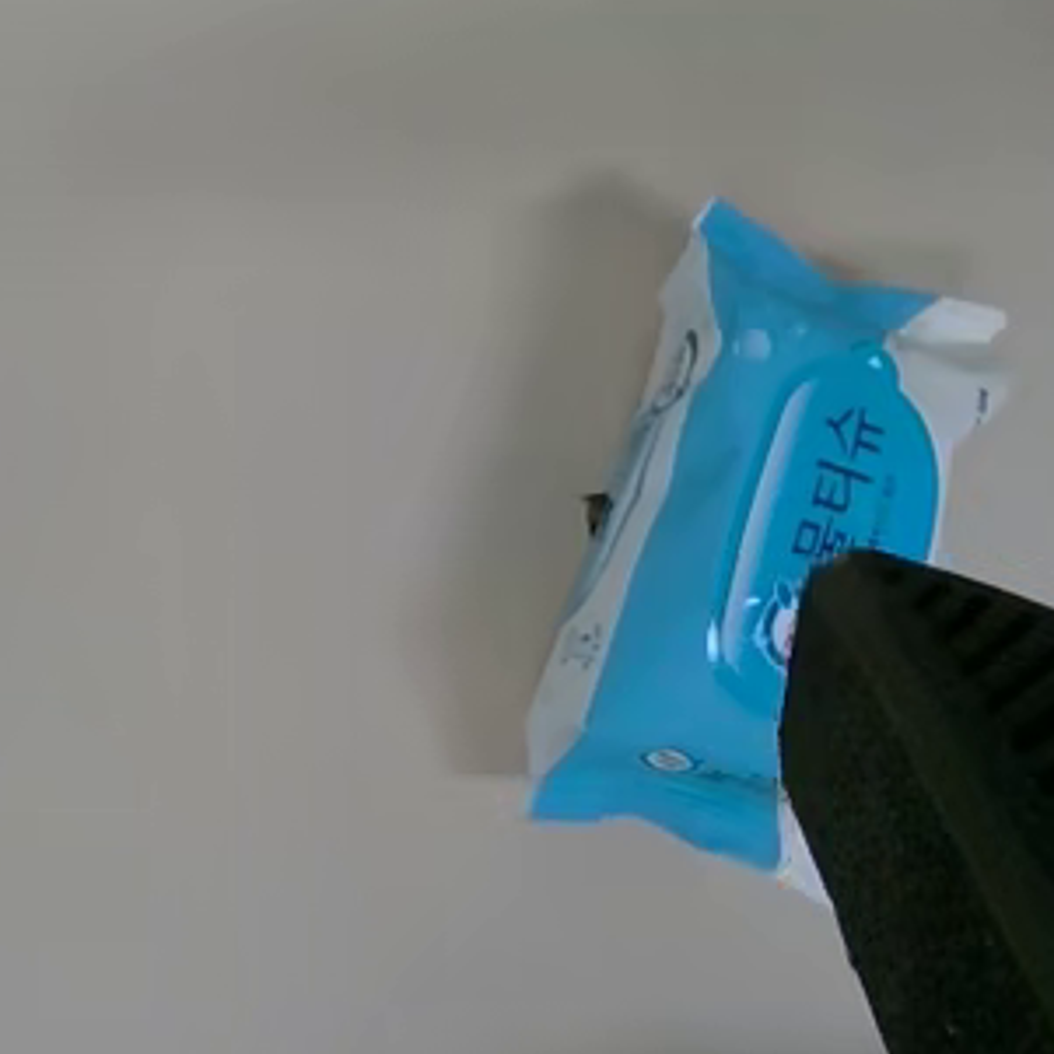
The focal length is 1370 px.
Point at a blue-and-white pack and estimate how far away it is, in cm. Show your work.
Pixel: (810, 407)
Edges: (659, 823), (851, 286)
Apparent size = √((851 − 659)² + (823 − 286)²) = 570 px
Actual size ≈ 13.4 cm
Distance from the camera = focal length × actual size ÷ apparent size = 1370 × 13.4 ÷ 570 = 32.2 cm
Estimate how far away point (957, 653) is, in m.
0.10
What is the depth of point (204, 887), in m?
0.31
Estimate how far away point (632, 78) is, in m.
0.36
